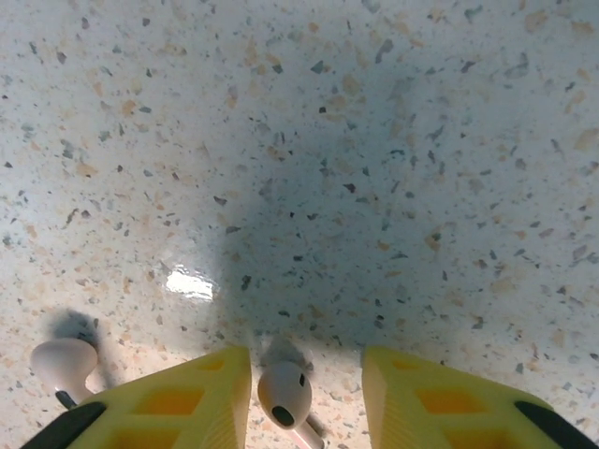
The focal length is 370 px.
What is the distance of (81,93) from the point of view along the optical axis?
0.276 feet

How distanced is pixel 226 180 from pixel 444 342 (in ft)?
0.22

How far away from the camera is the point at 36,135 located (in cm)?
8.8

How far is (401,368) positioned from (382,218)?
33 millimetres

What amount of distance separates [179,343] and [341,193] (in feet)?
0.20

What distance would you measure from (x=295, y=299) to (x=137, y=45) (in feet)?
0.23

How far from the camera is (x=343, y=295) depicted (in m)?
0.09

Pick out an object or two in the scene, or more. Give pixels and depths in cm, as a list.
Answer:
- table [374,140]: 8.1 cm

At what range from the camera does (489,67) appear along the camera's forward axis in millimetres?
74

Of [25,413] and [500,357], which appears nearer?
[500,357]

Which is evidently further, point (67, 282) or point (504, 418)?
point (67, 282)

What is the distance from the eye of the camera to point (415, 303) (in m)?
0.09

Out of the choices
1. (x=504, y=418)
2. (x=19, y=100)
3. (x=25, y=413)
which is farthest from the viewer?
(x=25, y=413)

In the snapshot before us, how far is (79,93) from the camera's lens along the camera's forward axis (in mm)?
84

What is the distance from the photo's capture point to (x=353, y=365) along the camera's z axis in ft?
0.32

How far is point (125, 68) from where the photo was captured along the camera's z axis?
8.2 centimetres

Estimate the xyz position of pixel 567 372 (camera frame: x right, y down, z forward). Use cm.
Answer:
(6.8, 3.7, 9.2)

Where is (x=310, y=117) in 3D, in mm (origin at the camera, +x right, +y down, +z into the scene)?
(2, -24, 81)
